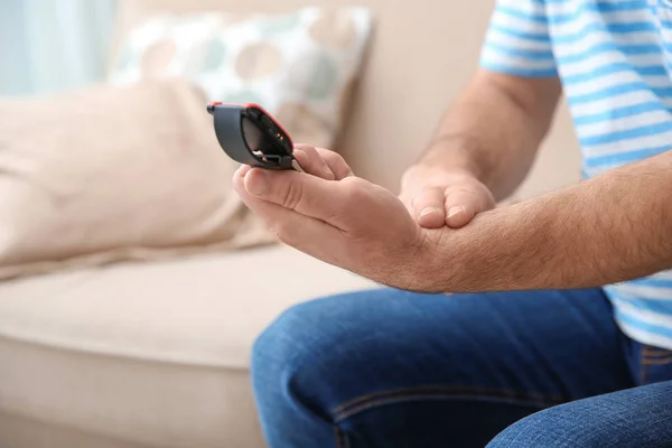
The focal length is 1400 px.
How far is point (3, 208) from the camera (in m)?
1.905
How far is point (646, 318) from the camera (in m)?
1.407
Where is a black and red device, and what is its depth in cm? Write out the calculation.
Pixel: (252, 136)
Edge pixels: (207, 105), (302, 169)
Apparent size = √((302 - 207)² + (169 - 105)²) = 115 px
Real size ≈ 9.4 cm
Distance = focal length × real size / apparent size = 1400 × 9.4 / 115 = 114.4 cm
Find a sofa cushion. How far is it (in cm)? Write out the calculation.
Pixel: (258, 61)
Edge pixels: (121, 45), (358, 72)
Apparent size = √((358 - 121)² + (72 - 45)²) = 239 px
Real size ≈ 36.9 cm
Distance = focal length × real size / apparent size = 1400 × 36.9 / 239 = 216.2 cm
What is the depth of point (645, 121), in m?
1.419
